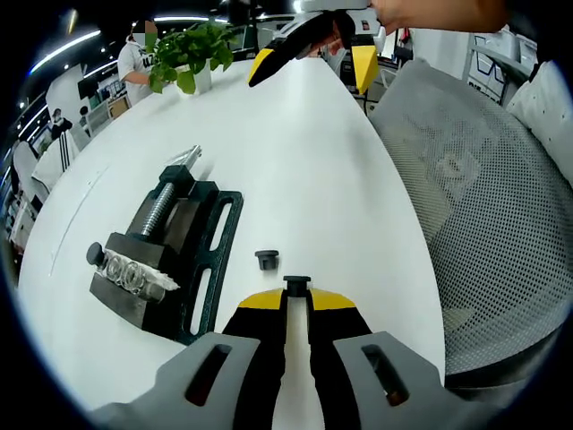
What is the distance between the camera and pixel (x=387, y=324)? I'd say 113 millimeters.
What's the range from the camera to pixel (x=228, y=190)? Close to 206 millimeters.
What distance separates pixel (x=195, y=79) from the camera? It's 462 millimeters away.
